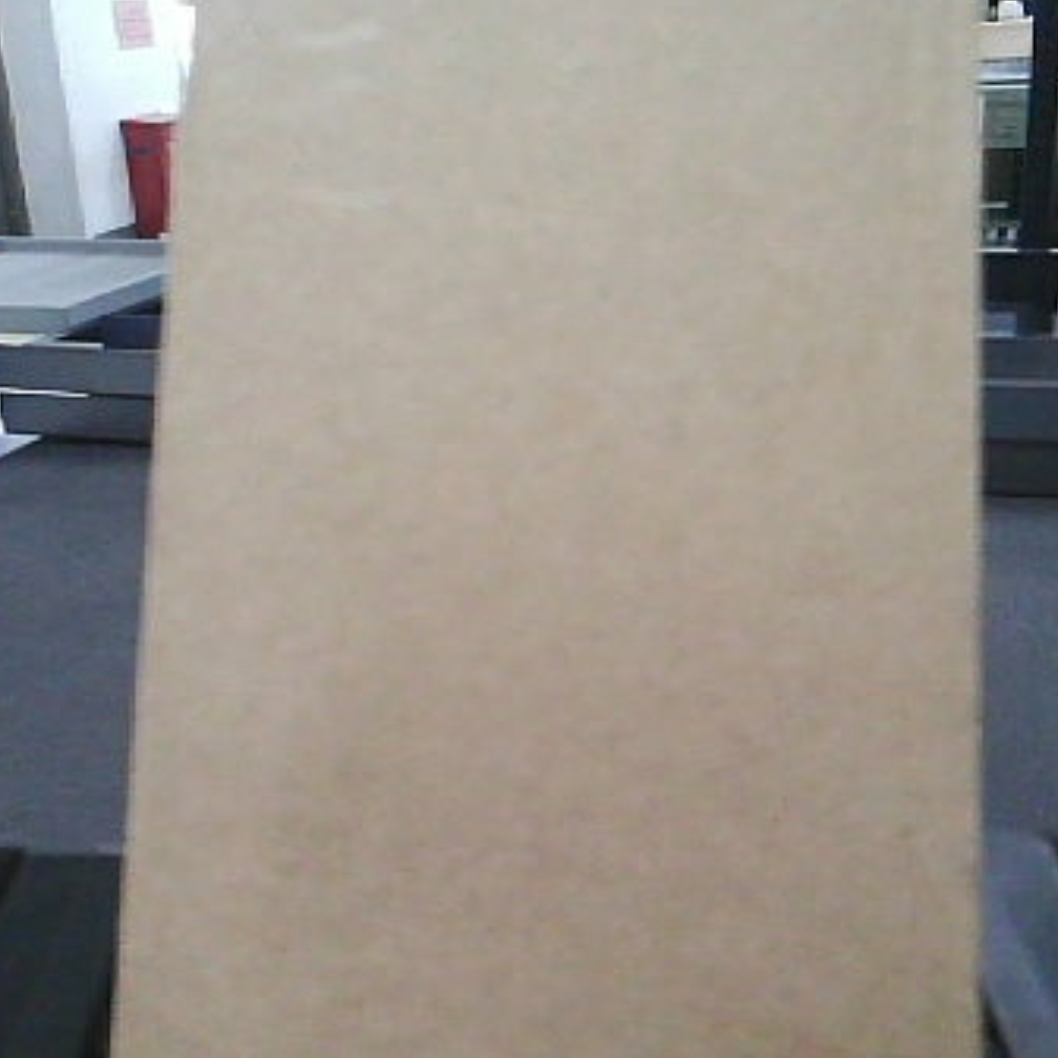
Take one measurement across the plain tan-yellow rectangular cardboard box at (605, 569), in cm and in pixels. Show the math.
True size ≈ 4.7 cm
Opposite edges: (146, 569), (977, 569)
Size in the image = 977 − 146 = 831 px
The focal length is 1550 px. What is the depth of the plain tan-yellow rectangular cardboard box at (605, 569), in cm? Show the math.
Distance = focal length × true size / size in the image = 1550 × 4.7 / 831 = 8.8 cm
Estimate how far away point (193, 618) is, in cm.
8.9
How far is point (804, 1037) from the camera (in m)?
0.085
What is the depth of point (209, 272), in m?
0.090
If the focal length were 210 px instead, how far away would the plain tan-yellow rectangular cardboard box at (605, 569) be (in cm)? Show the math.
Distance = focal length × true size / size in the image = 210 × 4.7 / 831 = 1.2 cm
